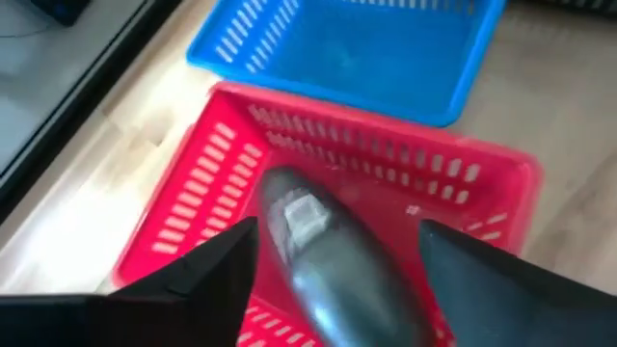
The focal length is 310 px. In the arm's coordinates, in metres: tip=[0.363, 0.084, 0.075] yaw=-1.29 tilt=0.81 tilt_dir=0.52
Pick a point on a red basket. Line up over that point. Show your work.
Red basket: at (208, 173)
Going straight down, the gripper lands at: (352, 248)
Gap right in the picture ≈ -0.079 m
Gap up in the picture ≈ 0.047 m
Picture right, in the arm's axes = (cos(yaw), sin(yaw)) = (cos(-1.29), sin(-1.29)) = (0.277, -0.961)
Picture up, in the arm's axes = (-sin(yaw), cos(yaw)) = (0.961, 0.277)
Move = gap right · picture right + gap up · picture up = -0.079 · (0.277, -0.961) + 0.047 · (0.961, 0.277) = (0.023, 0.089) m
Goal = tip + move = (0.363, 0.084) + (0.023, 0.089) = (0.386, 0.173) m
Distance to move = √(0.023² + 0.089²) = 0.092 m
Lined up before the move (within 0.02 m)? 0.092 ≥ 0.02, so no
